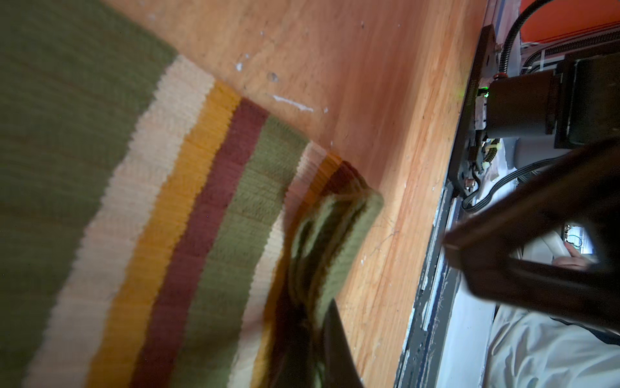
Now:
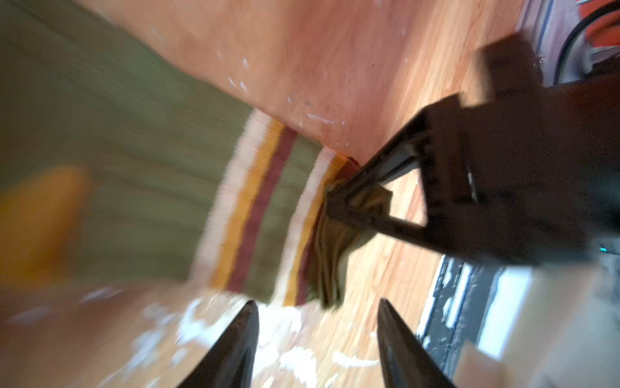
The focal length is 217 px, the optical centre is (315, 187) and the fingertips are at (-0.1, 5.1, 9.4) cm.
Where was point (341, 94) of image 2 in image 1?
[322, 66]
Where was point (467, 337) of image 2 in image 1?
[439, 339]
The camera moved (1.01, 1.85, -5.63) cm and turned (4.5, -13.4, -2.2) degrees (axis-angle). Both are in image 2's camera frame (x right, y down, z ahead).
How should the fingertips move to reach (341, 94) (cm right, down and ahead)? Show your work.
Same point in image 1: (322, 66)
Lens distortion: small
Without the rotation = (322, 66) rotated by (-4.5, 13.4, 2.2) degrees = (377, 85)
Shift in x = 377 - 341 = 36 px
Pixels from centre = 377 - 315 = 62 px
Depth = (focal length · move right - pixels from centre · move ahead) / shift = (217 · 1.01 - 62 · (-5.63)) / 36 = (219.17 - (-349.06)) / 36 = 568.23 / 36 = 15.8 cm
Right of the camera ≈ 1.9 cm
Down from the camera ≈ -6.3 cm
From the fingertips = (right, down, depth) - fingertips = (1.9, -6.3, 15.8) - (-0.1, 5.1, 9.4) = (2.0, -11.4, 6.4) cm
Would the fingertips close on that exact spot? no
